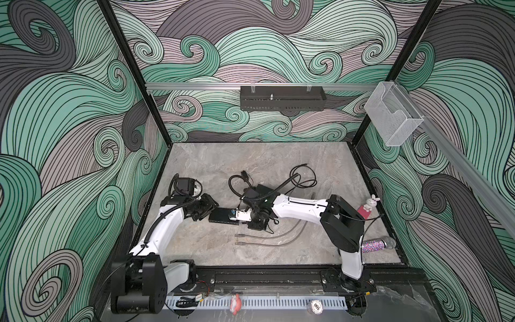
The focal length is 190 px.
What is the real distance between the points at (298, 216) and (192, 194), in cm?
37.8
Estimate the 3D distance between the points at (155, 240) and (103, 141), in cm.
50.6
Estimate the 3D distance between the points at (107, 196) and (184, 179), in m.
0.341
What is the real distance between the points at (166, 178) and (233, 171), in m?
0.368
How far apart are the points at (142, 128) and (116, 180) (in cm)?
31.0
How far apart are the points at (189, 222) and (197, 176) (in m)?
0.263
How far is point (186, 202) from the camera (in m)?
0.617
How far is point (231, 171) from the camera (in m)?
1.102
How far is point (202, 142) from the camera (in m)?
1.259
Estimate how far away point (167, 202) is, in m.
0.592
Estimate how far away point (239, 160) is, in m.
1.160
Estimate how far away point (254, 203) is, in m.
0.703
